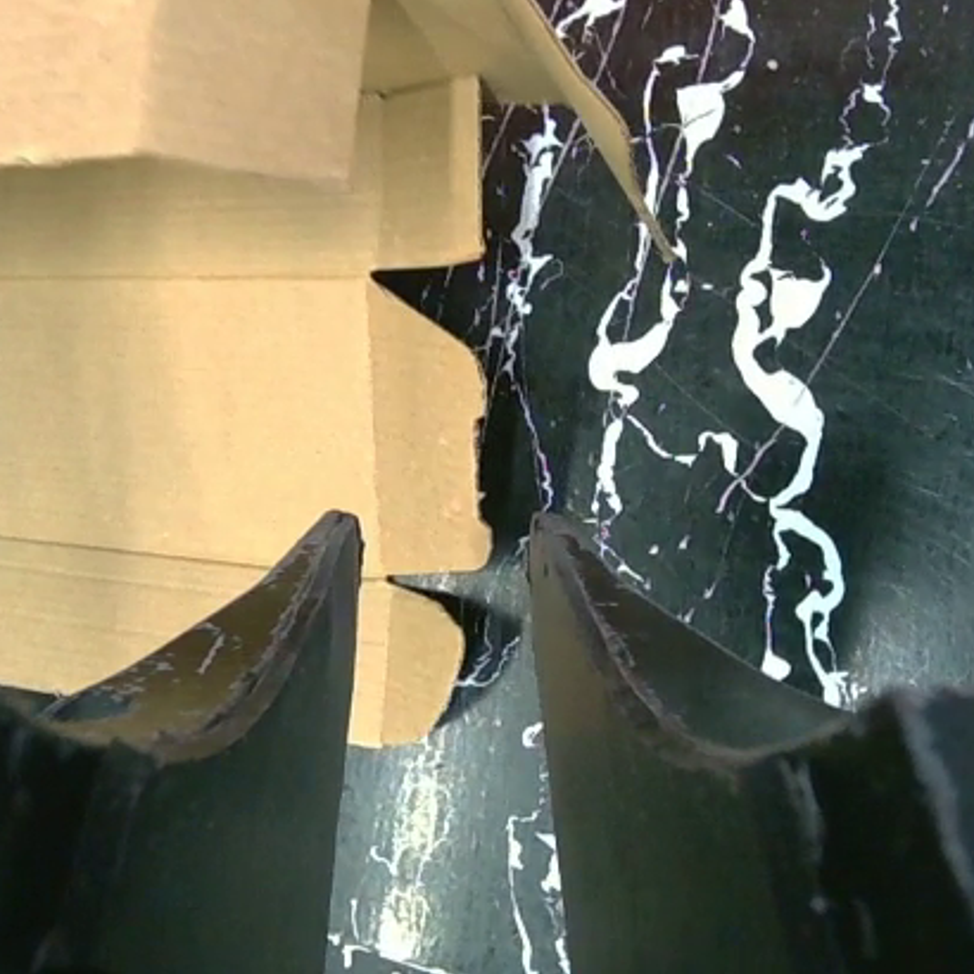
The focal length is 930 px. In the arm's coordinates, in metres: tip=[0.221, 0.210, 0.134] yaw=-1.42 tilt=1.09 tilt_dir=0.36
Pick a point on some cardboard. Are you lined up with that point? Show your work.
Cardboard: at (134, 134)
Going straight down, the gripper lands at: (619, 563)
Error right in the picture: about -0.052 m
Error up in the picture: about 0.073 m
Picture right, in the arm's axes = (cos(yaw), sin(yaw)) = (cos(-1.42), sin(-1.42)) = (0.150, -0.989)
Picture up, in the arm's axes = (-sin(yaw), cos(yaw)) = (0.989, 0.150)
Move = error right * picture right + error up * picture up = -0.052 * (0.150, -0.989) + 0.073 * (0.989, 0.150) = (0.064, 0.062) m
Goal = tip + move = (0.221, 0.210) + (0.064, 0.062) = (0.285, 0.272) m
Length of the move = sqrt(0.064^2 + 0.062^2) = 0.089 m
Lined up (within 0.02 m)? 0.089 >= 0.02, so no
